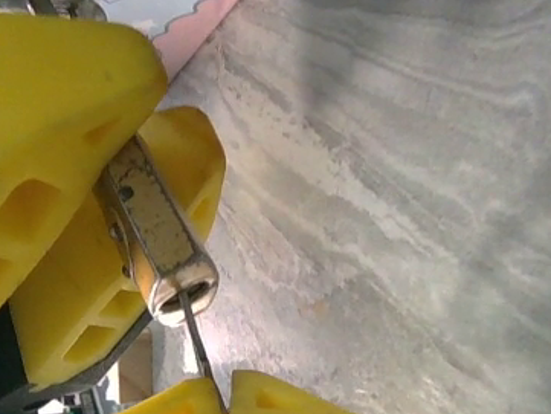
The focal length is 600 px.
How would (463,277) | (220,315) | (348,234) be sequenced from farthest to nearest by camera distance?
(220,315)
(348,234)
(463,277)

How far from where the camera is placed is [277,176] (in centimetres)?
12.7

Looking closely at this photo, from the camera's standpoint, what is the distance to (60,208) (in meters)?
0.09

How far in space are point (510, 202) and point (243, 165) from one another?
0.08 meters

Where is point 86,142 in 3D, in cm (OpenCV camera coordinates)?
(-2.8, -1.0, 8.6)

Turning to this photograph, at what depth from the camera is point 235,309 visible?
0.15 meters

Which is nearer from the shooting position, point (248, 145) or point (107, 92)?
point (107, 92)

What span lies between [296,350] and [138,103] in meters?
0.06

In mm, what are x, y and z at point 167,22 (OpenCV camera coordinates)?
(-27, -46, 145)

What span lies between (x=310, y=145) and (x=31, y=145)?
2.07 inches

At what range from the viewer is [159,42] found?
0.16m

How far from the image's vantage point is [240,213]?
0.481 feet

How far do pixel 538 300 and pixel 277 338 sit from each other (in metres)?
0.07

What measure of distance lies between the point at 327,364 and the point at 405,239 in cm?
3.4

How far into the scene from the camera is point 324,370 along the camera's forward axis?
112mm

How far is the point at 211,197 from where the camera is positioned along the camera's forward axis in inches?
4.83

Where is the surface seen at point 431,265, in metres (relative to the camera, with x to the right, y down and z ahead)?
(0.021, 0.008, 0.083)

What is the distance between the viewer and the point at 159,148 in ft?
0.39

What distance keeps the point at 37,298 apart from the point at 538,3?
0.10 m

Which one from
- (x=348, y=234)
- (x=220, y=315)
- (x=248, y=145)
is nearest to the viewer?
(x=348, y=234)

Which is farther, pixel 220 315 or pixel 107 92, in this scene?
pixel 220 315

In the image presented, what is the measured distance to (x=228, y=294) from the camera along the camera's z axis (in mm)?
157
